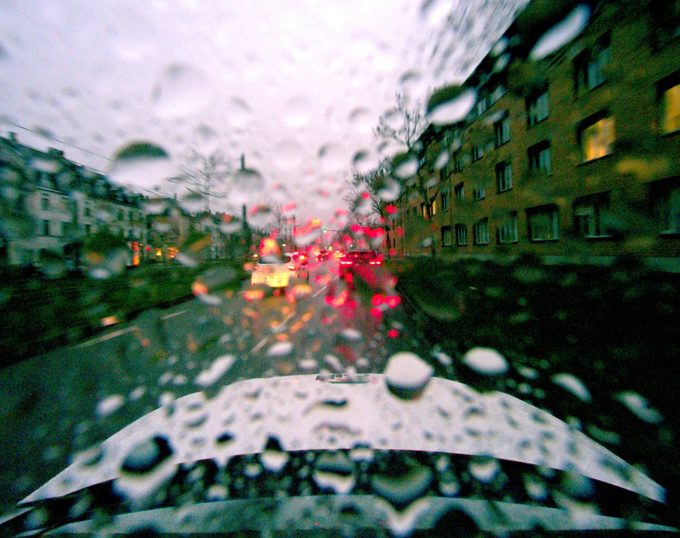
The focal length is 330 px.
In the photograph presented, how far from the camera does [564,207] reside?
16.7 meters

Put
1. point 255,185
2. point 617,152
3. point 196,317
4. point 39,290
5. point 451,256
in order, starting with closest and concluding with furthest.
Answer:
point 196,317 < point 617,152 < point 39,290 < point 255,185 < point 451,256

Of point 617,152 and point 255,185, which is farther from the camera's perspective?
point 255,185

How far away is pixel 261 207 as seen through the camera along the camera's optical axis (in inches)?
1191

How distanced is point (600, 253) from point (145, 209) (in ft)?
78.3

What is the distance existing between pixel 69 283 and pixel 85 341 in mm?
18043

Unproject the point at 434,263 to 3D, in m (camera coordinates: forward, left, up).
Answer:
(17.48, -5.02, 0.33)

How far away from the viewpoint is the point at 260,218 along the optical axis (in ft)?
99.3

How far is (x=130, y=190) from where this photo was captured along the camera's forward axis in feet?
61.6

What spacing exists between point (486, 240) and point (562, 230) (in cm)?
923

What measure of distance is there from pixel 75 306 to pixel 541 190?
21.4m

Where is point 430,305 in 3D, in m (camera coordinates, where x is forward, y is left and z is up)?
(8.16, -2.22, -0.87)

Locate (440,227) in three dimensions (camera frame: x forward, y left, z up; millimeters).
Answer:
(34827, -10721, 4449)

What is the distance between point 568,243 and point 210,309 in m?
17.1

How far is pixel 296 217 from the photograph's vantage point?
187 ft

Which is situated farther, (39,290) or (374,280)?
(39,290)

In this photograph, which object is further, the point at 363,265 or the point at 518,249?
the point at 518,249

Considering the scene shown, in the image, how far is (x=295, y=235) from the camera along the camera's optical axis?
37.8 ft

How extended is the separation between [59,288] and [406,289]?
60.0 ft

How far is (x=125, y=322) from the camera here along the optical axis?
7.51m

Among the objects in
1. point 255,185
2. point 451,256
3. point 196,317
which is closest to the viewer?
point 196,317

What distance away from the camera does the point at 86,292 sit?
14245 mm

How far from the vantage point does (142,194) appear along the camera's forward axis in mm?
19103
